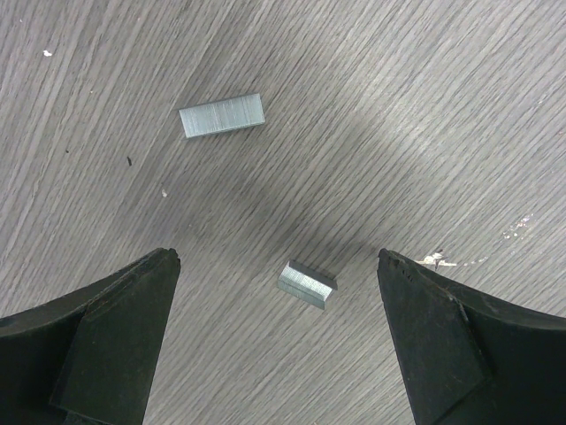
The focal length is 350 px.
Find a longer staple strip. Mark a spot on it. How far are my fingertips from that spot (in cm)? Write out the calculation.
Where the fingertips would meet: pixel (276, 257), depth: about 14.9 cm
Longer staple strip: pixel (239, 112), depth: about 14.0 cm
Ahead = object depth - fingertip depth = 14.0 - 14.9 = -0.9 cm
Right of the fingertips: about -1.5 cm
Down from the fingertips: about -5.9 cm
Total distance = sqrt(ahead^2 + right^2 + down^2) = sqrt((-0.9)^2 + (-1.5)^2 + (-5.9)^2) = 6.2 cm
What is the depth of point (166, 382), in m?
0.193
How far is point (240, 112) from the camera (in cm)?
14.0
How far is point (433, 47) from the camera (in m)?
0.128
